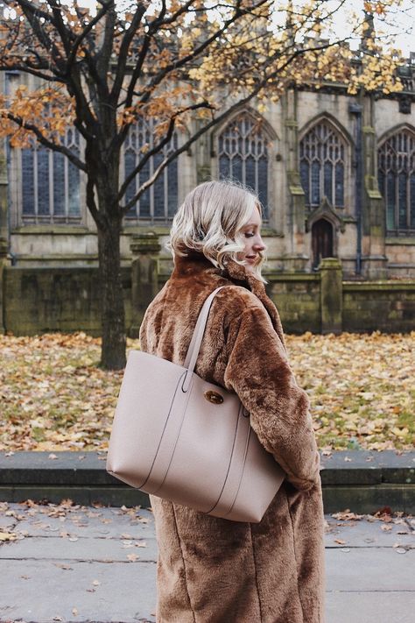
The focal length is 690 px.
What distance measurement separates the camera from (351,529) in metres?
4.52

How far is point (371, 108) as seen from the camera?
28109 mm

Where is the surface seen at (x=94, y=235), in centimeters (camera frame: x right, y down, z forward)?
(-390, -262, 2375)

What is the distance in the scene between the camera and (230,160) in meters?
26.2

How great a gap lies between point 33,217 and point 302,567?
908 inches

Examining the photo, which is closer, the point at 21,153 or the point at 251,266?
the point at 251,266

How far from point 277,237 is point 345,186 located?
4124 millimetres

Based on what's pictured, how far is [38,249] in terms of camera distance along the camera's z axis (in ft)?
76.6

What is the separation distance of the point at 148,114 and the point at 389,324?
26.0ft

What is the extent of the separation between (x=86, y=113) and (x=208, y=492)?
9.62 meters

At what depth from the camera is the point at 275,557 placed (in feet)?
6.40

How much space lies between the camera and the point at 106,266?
450 inches

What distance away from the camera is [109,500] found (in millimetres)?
4977

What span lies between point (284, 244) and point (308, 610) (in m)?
24.6

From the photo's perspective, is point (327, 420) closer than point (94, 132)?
Yes

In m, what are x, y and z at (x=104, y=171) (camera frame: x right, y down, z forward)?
(-1.65, -2.25, 11.11)

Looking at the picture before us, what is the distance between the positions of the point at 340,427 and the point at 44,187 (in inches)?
745

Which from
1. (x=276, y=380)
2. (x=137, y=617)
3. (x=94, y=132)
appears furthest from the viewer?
(x=94, y=132)

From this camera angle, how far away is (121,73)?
11.0 meters

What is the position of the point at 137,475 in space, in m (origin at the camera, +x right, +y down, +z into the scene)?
(-0.19, 0.43, 1.82)

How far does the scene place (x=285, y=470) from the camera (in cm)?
190

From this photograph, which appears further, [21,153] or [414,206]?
[414,206]

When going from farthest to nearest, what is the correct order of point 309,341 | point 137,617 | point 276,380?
point 309,341 → point 137,617 → point 276,380
